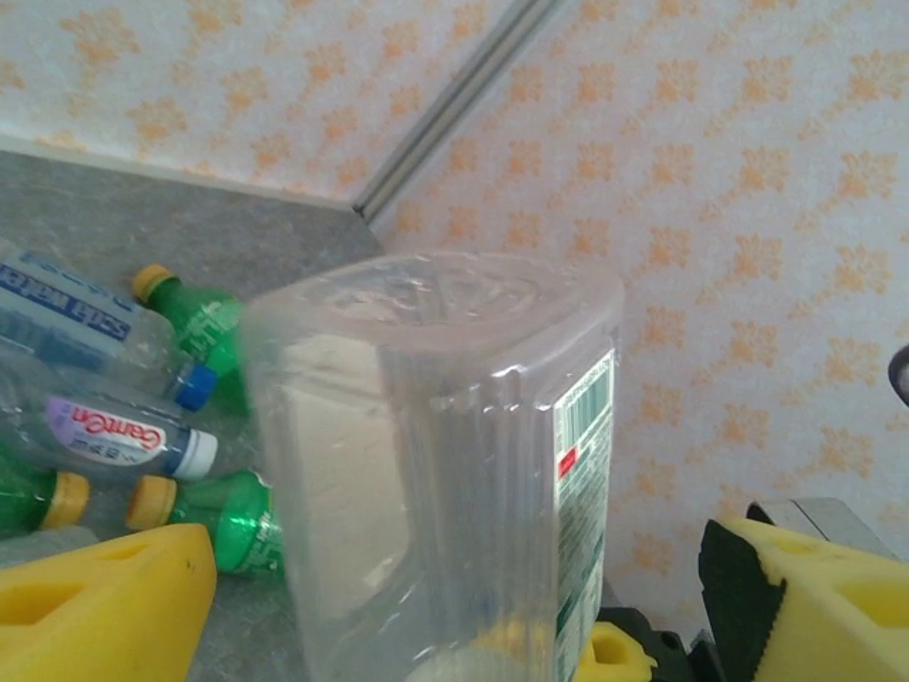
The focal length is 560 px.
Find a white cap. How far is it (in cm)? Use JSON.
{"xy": [196, 462], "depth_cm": 34.8}
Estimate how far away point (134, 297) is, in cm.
44.2
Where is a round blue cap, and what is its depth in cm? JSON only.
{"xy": [200, 382], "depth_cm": 38.4}
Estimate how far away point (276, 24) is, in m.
0.544
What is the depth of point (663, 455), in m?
0.670
